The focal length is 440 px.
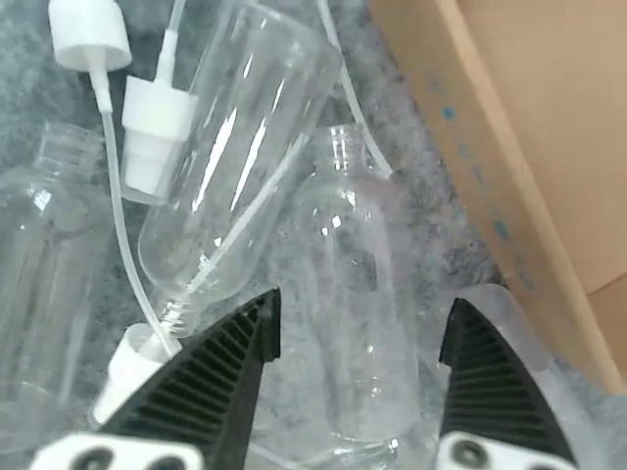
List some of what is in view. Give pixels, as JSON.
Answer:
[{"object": "uncapped clear bottle", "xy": [353, 245]}]

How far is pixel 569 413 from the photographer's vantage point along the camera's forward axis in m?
0.202

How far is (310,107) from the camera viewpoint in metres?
0.173

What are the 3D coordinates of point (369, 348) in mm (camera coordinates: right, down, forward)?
(20, 48, 189)

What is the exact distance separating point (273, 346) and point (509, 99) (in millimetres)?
136

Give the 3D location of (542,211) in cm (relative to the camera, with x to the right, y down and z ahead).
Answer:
(6.5, -0.7, 13.1)

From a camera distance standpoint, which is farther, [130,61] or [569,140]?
[569,140]

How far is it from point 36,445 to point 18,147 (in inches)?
4.73

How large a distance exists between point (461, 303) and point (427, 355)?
0.240ft

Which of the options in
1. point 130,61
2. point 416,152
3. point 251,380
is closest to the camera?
point 251,380

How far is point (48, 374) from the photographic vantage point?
17.7 cm

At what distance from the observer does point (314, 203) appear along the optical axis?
17.9 cm

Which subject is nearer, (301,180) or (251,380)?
(251,380)

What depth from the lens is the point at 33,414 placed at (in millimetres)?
176

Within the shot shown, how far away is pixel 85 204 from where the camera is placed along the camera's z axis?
0.165 meters

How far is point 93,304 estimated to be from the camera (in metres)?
0.176

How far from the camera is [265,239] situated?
179 mm

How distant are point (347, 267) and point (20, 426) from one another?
146 millimetres
